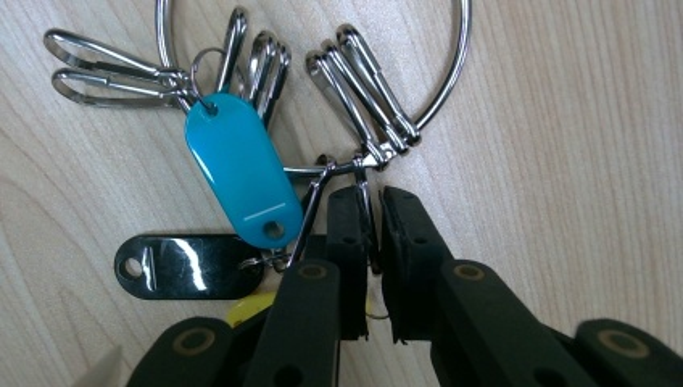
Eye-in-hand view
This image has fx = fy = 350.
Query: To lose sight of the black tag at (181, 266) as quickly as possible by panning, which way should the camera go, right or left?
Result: right
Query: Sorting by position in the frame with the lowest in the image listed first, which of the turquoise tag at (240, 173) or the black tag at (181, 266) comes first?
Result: the black tag
